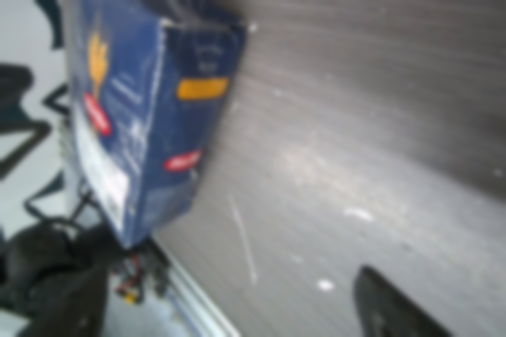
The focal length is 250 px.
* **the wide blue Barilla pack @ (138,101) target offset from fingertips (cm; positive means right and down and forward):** -7, -3, 9
